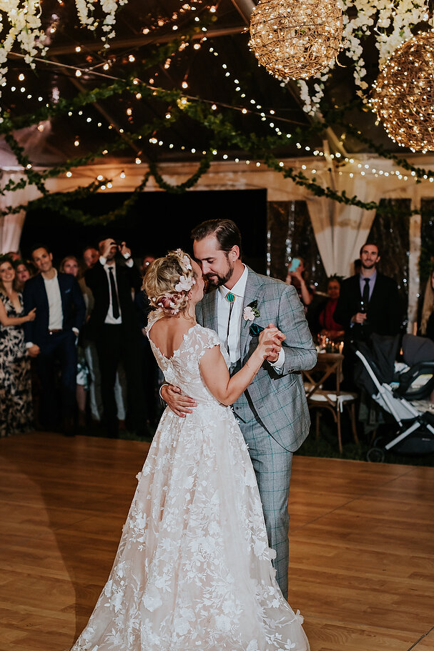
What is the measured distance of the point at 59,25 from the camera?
7.27 meters

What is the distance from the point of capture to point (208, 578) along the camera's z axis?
9.14 ft

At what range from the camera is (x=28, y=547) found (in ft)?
14.4

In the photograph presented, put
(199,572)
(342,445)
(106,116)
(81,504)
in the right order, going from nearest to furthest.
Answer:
(199,572) → (81,504) → (342,445) → (106,116)

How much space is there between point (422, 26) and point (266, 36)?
9.31ft

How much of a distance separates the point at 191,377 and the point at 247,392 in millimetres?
307

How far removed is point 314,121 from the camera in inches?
338

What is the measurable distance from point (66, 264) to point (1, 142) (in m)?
3.05

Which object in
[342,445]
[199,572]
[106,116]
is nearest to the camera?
[199,572]

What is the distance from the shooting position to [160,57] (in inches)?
306

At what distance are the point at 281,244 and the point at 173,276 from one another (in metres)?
7.47

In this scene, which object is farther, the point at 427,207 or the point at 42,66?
the point at 427,207

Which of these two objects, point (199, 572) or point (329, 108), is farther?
point (329, 108)

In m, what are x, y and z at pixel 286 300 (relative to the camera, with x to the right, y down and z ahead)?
(0.27, -0.10, 3.12)

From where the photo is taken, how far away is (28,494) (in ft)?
18.0

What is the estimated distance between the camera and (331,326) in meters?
7.80

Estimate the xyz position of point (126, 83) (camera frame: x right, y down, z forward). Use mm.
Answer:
(-881, -2350, 7904)

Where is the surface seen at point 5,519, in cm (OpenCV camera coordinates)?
(-128, 118, 492)

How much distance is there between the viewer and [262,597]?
288cm

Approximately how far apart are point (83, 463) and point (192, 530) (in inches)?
147

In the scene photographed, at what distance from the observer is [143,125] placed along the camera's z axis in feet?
31.4

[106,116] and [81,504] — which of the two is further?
[106,116]

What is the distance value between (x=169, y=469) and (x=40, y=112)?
5647 mm
